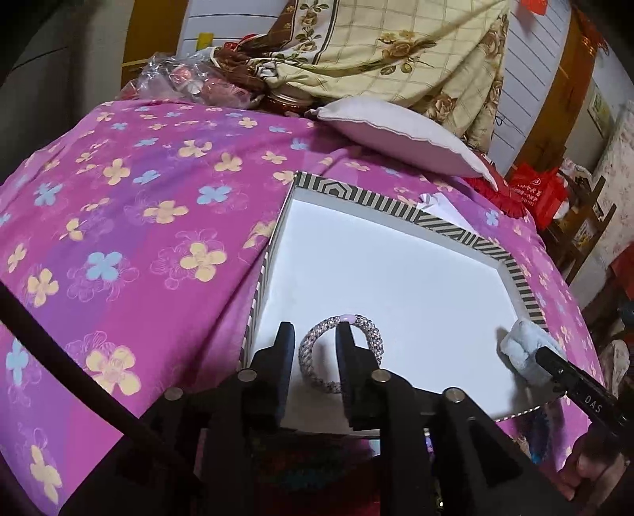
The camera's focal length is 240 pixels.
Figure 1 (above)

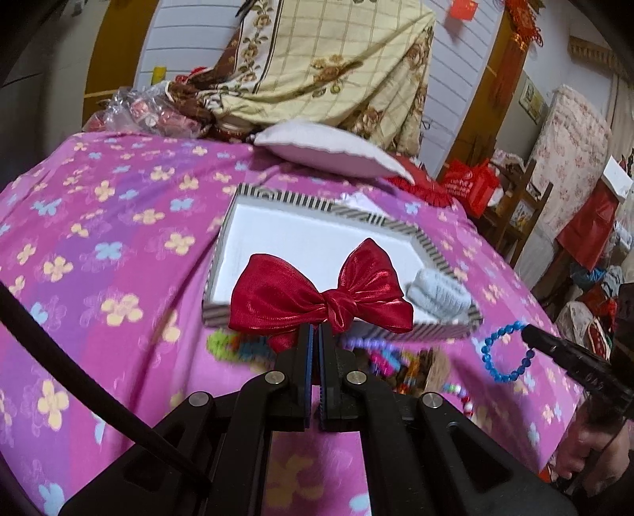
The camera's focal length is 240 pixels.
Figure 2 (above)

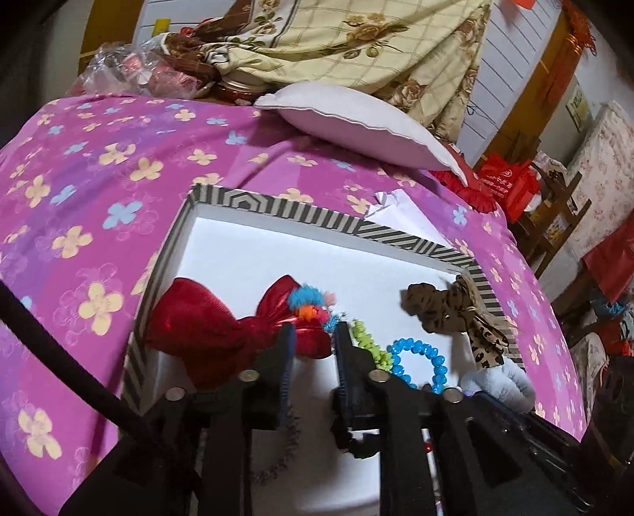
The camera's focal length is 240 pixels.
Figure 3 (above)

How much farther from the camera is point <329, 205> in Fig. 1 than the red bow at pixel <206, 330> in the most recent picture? 14.1 centimeters
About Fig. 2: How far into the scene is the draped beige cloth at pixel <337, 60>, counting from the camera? approx. 70.6 centimeters
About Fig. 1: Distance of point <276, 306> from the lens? approx. 16.6 centimeters
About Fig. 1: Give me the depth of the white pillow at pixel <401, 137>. approx. 36.3 centimeters
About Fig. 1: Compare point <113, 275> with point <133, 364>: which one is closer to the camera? point <133, 364>
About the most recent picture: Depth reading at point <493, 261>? approx. 40.1 centimeters
